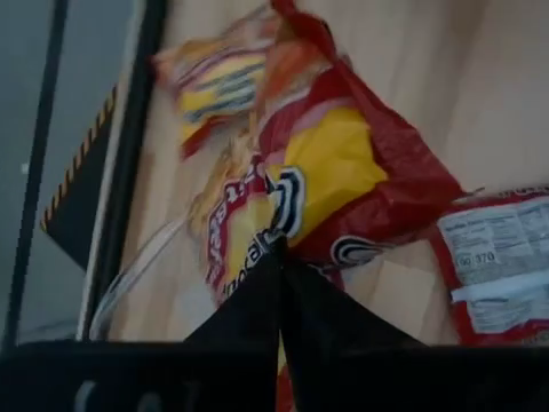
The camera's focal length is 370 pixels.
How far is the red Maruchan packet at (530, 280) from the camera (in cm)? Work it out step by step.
Actual size: about 10.9 cm
Opposite edges: (518, 190), (538, 339)
Size in the image = sqrt((538 - 518)^2 + (339 - 190)^2) = 150 px
Depth = focal length * actual size / size in the image = 370 * 10.9 / 150 = 26.9 cm
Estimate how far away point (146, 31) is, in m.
0.361
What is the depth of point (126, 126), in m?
0.371
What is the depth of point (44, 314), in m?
1.429
